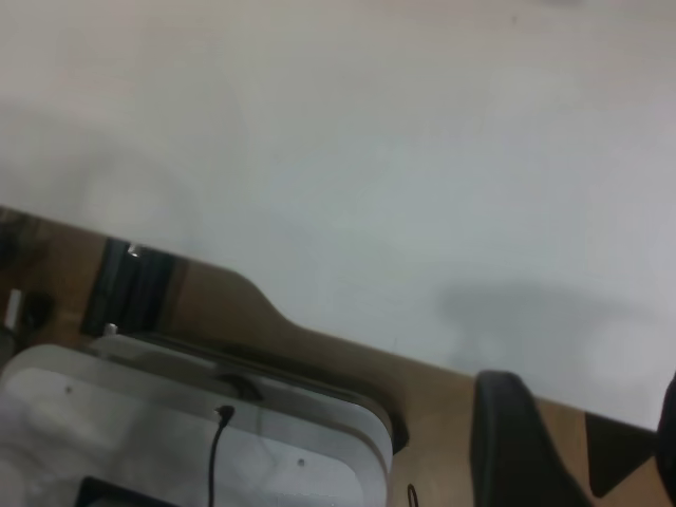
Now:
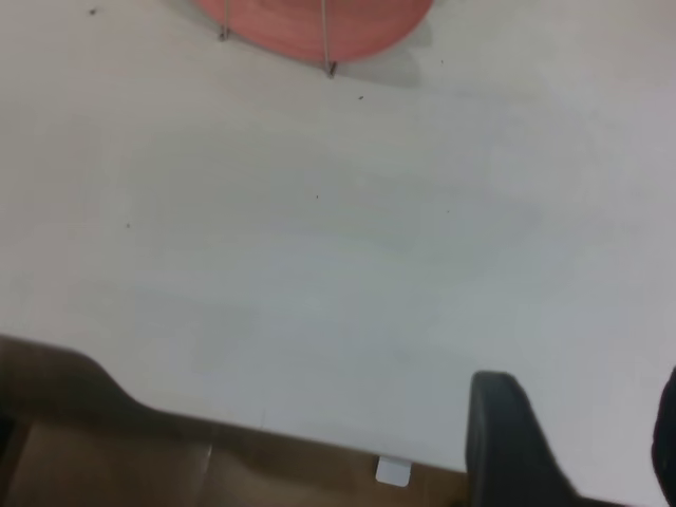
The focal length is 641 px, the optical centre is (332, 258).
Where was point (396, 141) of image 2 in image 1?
[551, 69]
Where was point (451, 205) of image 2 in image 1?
[605, 145]
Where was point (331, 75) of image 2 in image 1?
out of view
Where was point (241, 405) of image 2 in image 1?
[378, 334]
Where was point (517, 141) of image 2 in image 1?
out of view
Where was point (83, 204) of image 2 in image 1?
[238, 140]
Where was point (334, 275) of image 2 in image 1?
[472, 217]
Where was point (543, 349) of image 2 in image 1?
out of view
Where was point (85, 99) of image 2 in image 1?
[234, 28]
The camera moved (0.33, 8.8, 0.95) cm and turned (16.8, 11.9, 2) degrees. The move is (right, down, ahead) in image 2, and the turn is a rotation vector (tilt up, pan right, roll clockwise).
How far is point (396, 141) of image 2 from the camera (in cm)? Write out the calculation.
Same point in image 1: (551, 69)
Lens distortion: small
Corrected for the turn = (551, 69) rotated by (-16.8, -11.9, -2) degrees = (401, 262)
Parallax in y = 262 - 141 = 121 px
Pixels from centre = 262 - 258 = 4 px
Depth = (focal length × move down - pixels from centre × move ahead) / parallax = (641 × 8.8 - 4 × 0.95) / 121 = (5640.8 - 3.8) / 121 = 5637 / 121 = 46.6 cm
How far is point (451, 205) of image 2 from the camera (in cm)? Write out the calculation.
Same point in image 1: (605, 145)
Lens distortion: small
Corrected for the turn = (605, 145) rotated by (-16.8, -11.9, -2) degrees = (455, 330)
Parallax in y = 330 - 205 = 125 px
Pixels from centre = 330 - 258 = 72 px
Depth = (focal length × move down - pixels from centre × move ahead) / parallax = (641 × 8.8 - 72 × 0.95) / 125 = (5640.8 - 68.4) / 125 = 5572.4 / 125 = 44.6 cm
